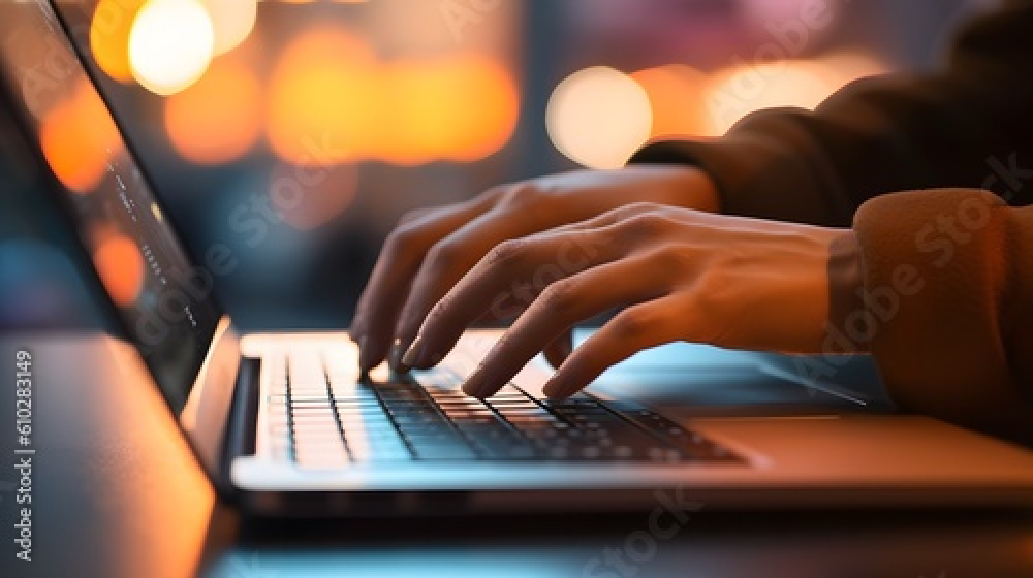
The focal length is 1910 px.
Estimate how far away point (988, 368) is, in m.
0.844
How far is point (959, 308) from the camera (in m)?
0.843
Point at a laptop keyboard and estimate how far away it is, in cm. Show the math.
Pixel: (457, 422)
Endpoints: (267, 409), (738, 459)
Apparent span = √((738 - 267)² + (459 - 409)²) = 474 px
Real span ≈ 20.0 cm
Distance = focal length × real span / apparent span = 1910 × 20.0 / 474 = 80.6 cm
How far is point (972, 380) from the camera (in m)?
0.849
